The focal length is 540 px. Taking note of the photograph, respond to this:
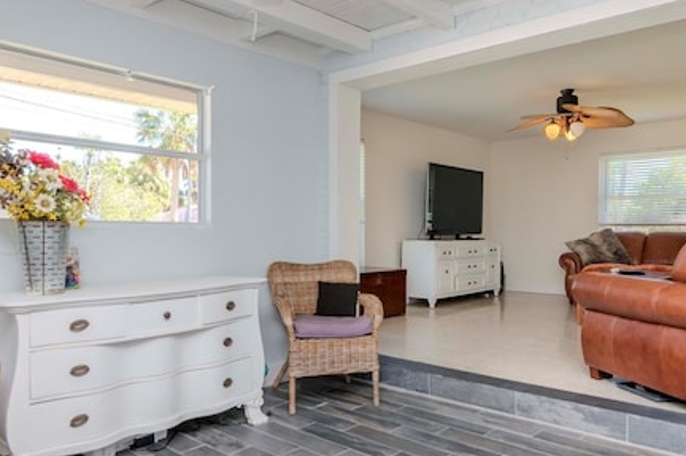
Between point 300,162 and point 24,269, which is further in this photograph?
point 300,162

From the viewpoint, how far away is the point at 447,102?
6.08 metres

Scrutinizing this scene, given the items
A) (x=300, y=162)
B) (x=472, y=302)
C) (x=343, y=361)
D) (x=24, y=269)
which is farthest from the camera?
(x=472, y=302)

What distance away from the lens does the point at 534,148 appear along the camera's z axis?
8393 millimetres

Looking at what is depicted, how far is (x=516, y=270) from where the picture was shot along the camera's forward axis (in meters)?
8.54

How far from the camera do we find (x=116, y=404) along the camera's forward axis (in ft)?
8.36

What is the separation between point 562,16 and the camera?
10.1 ft

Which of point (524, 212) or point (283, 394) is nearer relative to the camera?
point (283, 394)

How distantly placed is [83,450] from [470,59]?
3.19 metres

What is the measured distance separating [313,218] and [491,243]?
14.2ft

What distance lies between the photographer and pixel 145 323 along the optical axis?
2.65m

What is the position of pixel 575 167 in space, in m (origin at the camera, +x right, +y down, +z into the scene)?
(3.39, -0.88, 8.01)

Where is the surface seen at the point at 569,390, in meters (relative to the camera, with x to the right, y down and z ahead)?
(1.32, 0.95, 3.19)

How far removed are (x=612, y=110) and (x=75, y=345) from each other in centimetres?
478

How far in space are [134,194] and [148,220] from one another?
177mm

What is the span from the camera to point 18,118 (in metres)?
2.78

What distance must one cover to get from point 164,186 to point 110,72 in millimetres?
742

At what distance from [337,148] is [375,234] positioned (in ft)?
8.53

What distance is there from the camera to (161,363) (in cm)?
273

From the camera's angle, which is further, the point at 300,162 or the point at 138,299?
the point at 300,162

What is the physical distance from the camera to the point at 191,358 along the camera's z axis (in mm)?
2888

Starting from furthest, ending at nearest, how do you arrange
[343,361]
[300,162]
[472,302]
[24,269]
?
[472,302] → [300,162] → [343,361] → [24,269]

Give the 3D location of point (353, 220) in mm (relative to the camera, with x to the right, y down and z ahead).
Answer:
(82, -64, 4419)
